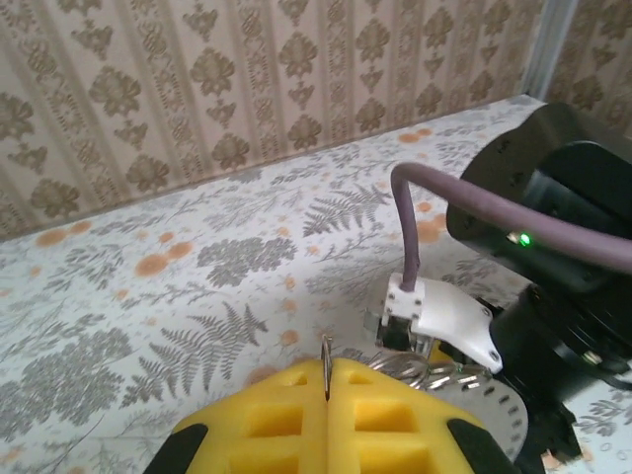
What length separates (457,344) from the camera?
219 millimetres

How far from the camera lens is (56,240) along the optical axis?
0.554 m

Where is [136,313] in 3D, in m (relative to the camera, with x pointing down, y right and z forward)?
(0.089, -0.213, 0.447)

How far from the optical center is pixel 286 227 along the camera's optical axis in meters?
0.549

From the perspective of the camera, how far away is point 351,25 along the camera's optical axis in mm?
635

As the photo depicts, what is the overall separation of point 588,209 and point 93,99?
605 mm

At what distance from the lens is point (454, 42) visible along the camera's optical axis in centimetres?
74.3

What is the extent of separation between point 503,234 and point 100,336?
0.432 meters

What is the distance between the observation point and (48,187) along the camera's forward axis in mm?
581

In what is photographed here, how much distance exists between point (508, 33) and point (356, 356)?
75.7 centimetres

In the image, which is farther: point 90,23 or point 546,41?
point 546,41

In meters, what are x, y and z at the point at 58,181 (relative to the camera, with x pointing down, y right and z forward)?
(-0.086, -0.399, 0.583)

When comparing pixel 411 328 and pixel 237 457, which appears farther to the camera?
pixel 411 328

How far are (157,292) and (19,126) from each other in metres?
0.309

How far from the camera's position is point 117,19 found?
1.631 ft

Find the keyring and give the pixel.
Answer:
(325,350)

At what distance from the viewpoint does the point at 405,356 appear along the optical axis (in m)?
0.230

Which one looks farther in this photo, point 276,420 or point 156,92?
point 156,92
